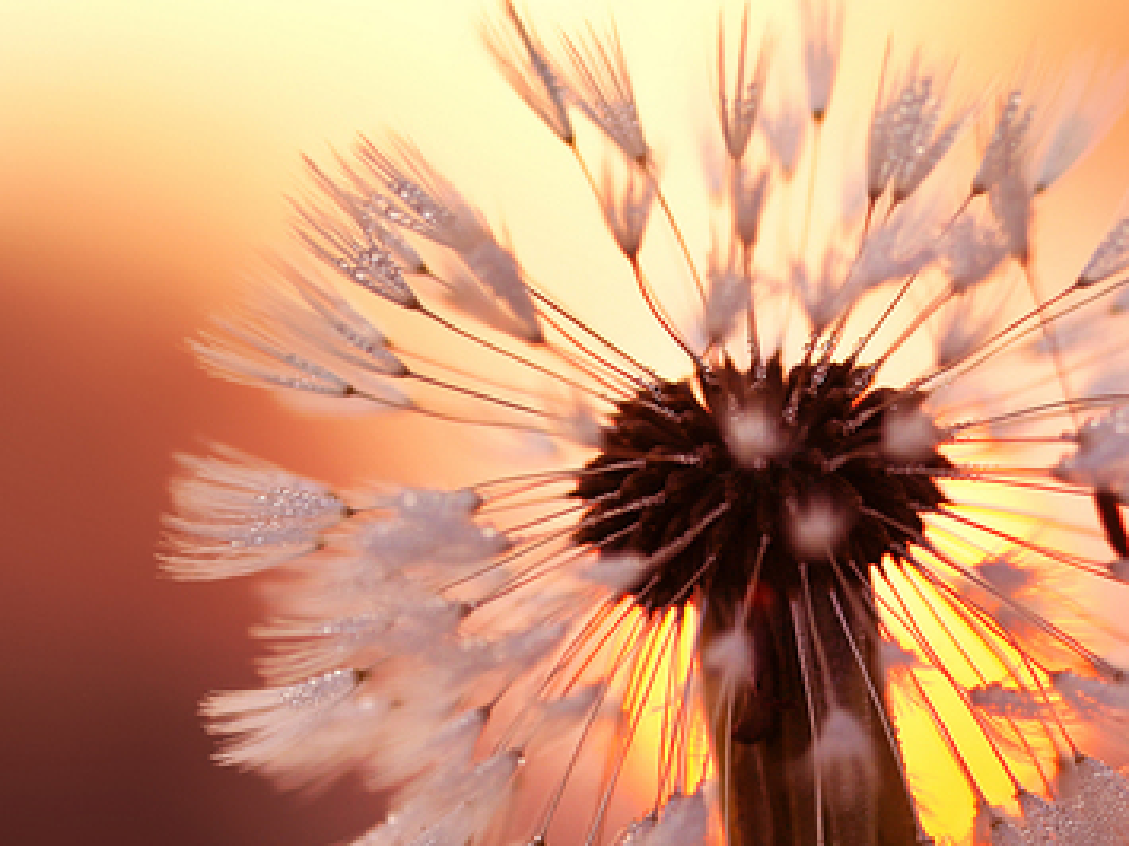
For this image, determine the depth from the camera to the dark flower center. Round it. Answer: 0.06 metres
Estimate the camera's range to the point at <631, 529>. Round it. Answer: 0.06 metres
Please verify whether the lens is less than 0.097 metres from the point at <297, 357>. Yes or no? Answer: yes
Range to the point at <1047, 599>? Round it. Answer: 0.06 metres
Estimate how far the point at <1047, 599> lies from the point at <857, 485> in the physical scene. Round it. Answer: 0.01 metres
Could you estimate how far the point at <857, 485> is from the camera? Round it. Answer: 0.06 metres
